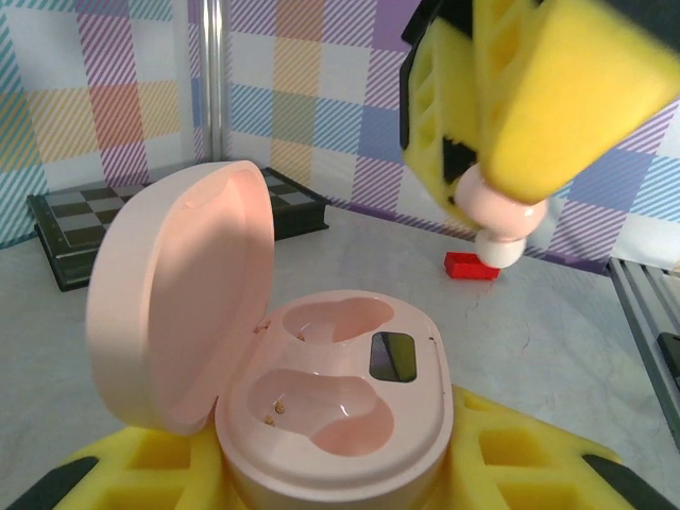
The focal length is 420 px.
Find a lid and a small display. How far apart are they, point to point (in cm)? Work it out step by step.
Lid: at (181, 282), depth ≈ 7.4 cm
Small display: at (393, 350), depth ≈ 8.0 cm
Offset across the image ≈ 4.1 cm
Depth offset = 8.0 − 7.4 = 0.6 cm
Straight-line distance = √(offset across the image² + depth offset²) = √(4.1² + 0.6²) = 4.1 cm
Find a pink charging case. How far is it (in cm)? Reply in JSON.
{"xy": [324, 392], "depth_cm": 7.2}
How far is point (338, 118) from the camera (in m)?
0.738
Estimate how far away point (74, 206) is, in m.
0.517
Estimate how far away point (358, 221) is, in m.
0.674
